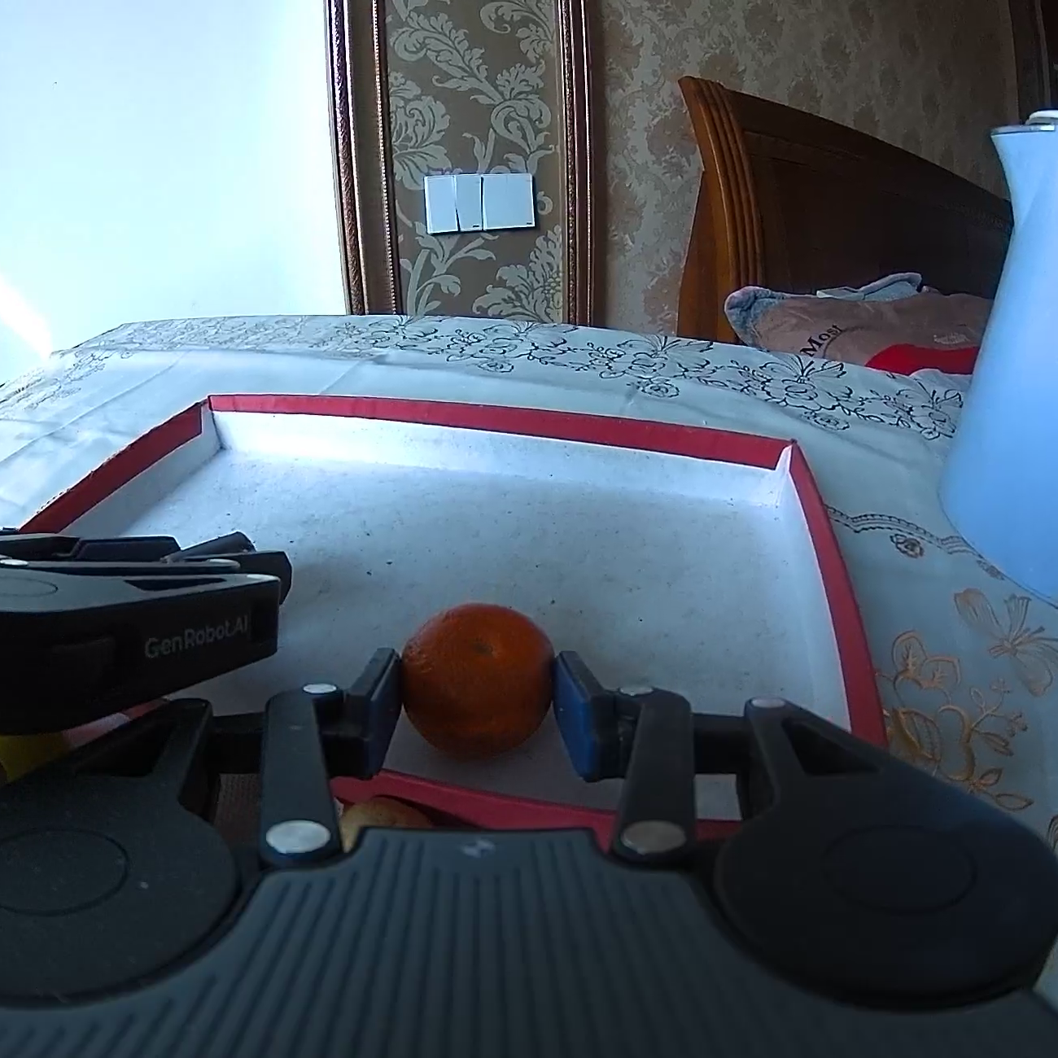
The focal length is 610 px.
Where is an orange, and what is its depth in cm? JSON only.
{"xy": [478, 666], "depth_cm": 12.9}
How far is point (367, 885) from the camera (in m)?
0.05
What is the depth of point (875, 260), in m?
1.08
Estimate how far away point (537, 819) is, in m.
0.12
